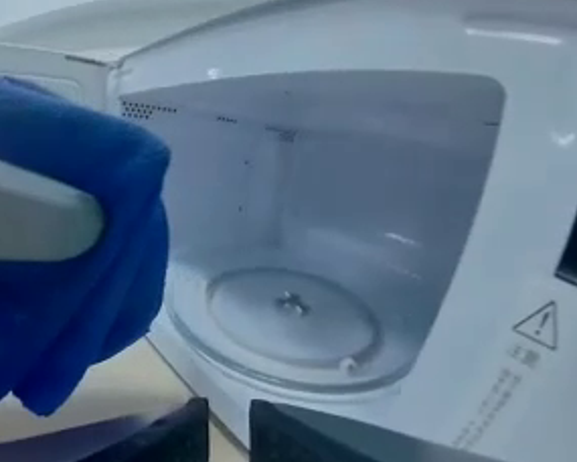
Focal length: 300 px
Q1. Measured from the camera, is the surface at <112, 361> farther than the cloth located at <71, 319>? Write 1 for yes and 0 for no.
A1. 1

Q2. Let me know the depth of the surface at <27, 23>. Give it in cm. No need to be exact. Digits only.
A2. 99

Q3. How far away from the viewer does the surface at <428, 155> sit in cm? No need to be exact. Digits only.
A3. 33

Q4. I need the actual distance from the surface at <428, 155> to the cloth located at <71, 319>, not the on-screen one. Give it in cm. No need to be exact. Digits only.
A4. 36

